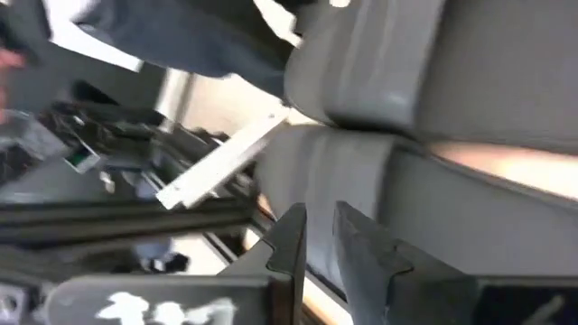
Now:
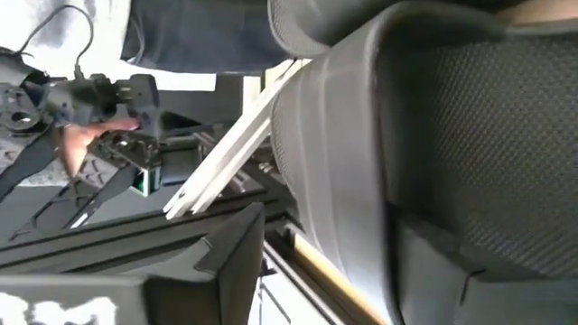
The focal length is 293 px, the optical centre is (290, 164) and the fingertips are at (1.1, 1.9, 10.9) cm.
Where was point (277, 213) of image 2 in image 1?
[242, 218]
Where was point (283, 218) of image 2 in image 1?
[246, 224]
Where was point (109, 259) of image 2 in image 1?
[103, 235]
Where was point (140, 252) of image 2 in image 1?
[131, 233]
